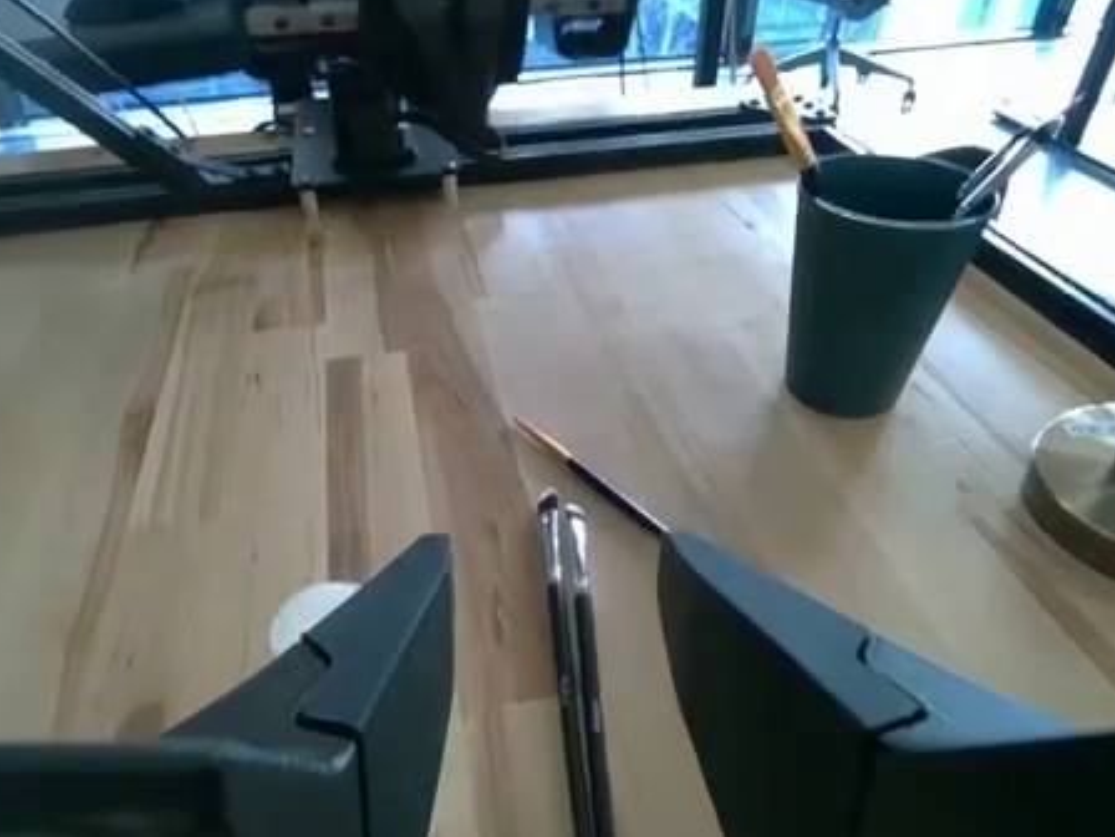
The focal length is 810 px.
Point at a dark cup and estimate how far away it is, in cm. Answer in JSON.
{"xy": [884, 247], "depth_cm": 32.7}
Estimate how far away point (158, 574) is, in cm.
33.0
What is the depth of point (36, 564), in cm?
33.6
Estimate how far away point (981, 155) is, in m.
0.55
